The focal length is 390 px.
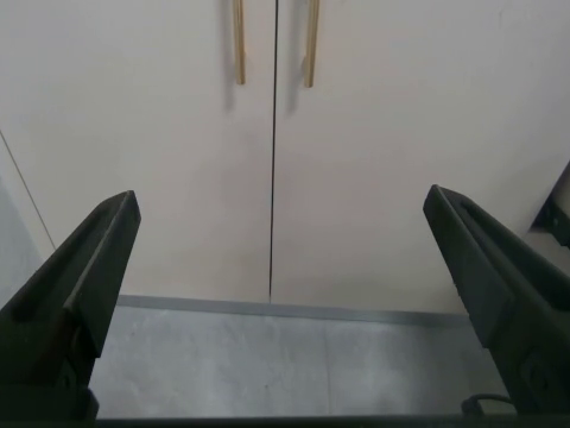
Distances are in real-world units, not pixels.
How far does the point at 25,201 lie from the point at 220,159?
1.109ft

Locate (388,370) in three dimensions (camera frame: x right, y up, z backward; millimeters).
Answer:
(200, -303, -758)

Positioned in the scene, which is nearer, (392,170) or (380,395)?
(392,170)

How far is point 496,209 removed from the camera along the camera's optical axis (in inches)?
23.13

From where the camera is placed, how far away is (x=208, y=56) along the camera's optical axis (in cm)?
45.1

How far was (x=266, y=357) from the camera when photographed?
2.510 ft

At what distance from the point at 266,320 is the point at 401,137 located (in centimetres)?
49.0

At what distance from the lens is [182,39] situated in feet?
1.438

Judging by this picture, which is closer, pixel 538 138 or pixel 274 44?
pixel 274 44

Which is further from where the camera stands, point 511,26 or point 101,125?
point 101,125

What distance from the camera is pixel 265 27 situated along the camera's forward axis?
0.432m

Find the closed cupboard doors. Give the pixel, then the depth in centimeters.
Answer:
[280, 155], 53.5 centimeters

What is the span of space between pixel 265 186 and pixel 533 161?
14.17 inches

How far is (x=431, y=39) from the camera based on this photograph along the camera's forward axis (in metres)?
0.439

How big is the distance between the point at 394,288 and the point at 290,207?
26.1 centimetres

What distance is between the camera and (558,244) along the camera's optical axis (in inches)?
24.20

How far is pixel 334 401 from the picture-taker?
0.710 meters

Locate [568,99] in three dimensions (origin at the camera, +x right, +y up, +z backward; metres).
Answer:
(0.333, 0.135, -0.479)
